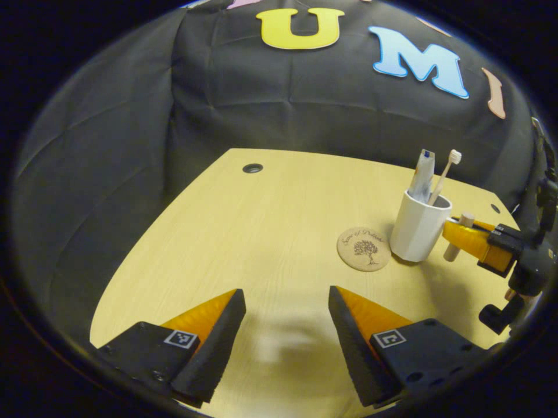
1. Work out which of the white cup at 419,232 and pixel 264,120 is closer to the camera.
The white cup at 419,232.
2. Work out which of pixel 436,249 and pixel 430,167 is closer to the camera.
Pixel 430,167.
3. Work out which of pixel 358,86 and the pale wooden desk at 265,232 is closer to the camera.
The pale wooden desk at 265,232.
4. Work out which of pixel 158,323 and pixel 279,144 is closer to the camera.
Pixel 158,323.
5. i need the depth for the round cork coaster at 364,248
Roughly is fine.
30 cm.
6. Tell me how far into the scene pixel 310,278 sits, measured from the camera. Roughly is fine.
26 cm.
